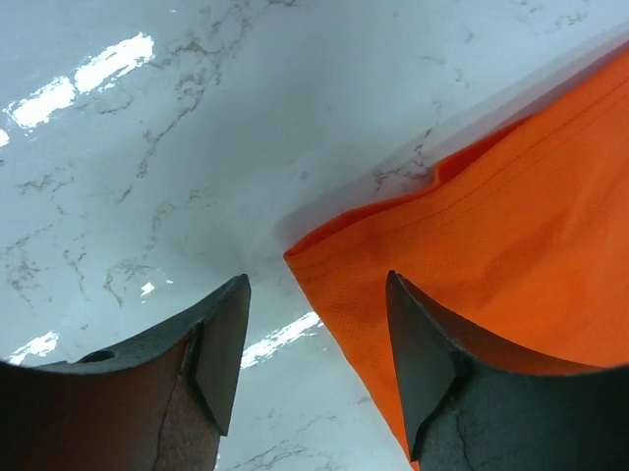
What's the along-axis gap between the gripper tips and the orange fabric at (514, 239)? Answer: 1.1 inches
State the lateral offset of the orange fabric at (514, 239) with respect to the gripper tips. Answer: 3.5 inches to the right
